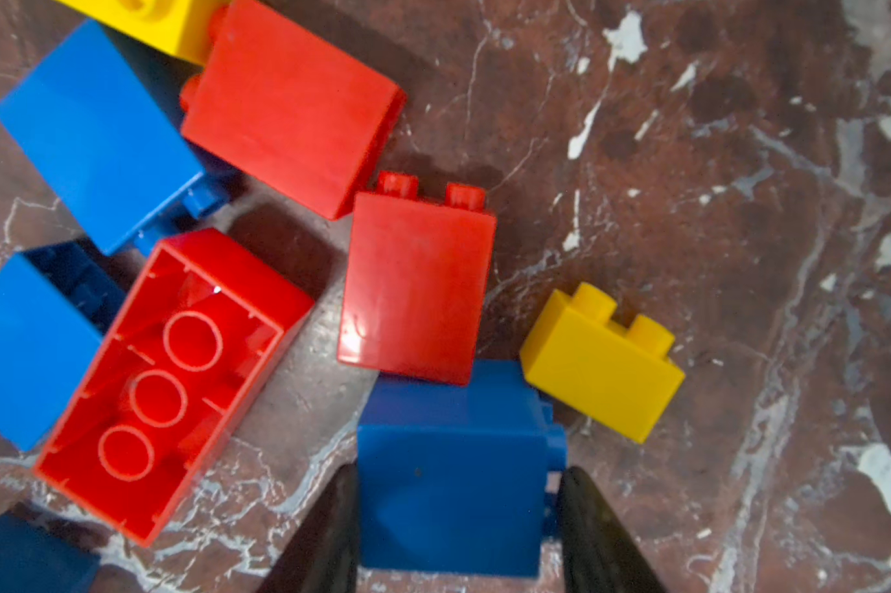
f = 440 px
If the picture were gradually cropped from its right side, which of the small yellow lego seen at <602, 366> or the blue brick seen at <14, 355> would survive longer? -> The blue brick.
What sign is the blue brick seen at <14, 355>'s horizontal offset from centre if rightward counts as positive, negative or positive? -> Negative.
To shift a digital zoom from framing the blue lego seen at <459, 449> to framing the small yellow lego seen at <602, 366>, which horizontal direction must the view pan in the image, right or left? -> Right.
